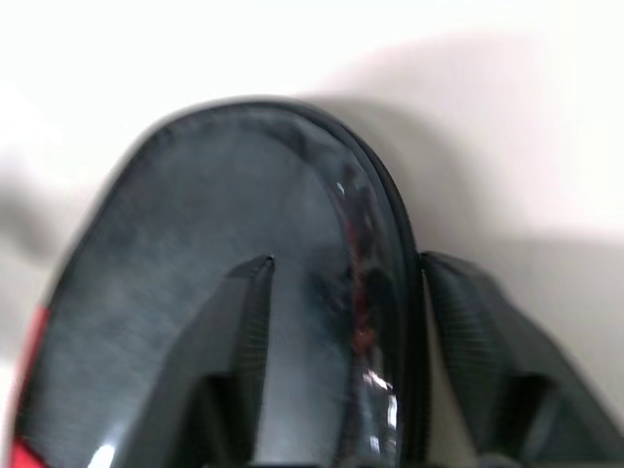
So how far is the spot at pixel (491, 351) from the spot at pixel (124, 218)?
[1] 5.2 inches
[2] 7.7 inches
[1]
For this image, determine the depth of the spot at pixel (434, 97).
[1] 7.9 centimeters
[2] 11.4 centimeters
[2]
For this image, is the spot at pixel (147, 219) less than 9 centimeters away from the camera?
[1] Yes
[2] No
[2]
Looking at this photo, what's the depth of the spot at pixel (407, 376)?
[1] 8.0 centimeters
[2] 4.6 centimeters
[1]
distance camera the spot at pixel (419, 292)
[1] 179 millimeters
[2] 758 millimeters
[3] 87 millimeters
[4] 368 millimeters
[3]
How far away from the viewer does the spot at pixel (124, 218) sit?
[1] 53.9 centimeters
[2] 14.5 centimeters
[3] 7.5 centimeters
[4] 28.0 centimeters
[2]
